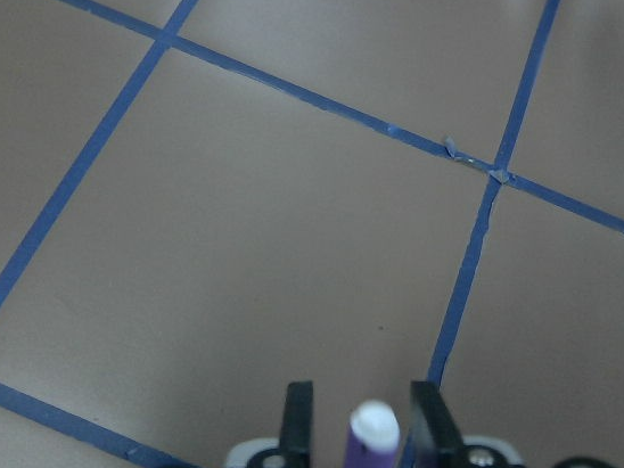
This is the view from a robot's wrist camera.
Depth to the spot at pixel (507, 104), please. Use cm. approx. 37.6 centimetres
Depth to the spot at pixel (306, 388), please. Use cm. approx. 15.5 centimetres
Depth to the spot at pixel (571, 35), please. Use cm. approx. 40.3 centimetres
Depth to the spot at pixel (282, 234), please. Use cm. approx. 32.5 centimetres
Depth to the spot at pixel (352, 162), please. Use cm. approx. 34.7 centimetres
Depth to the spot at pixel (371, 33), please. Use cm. approx. 38.2 centimetres
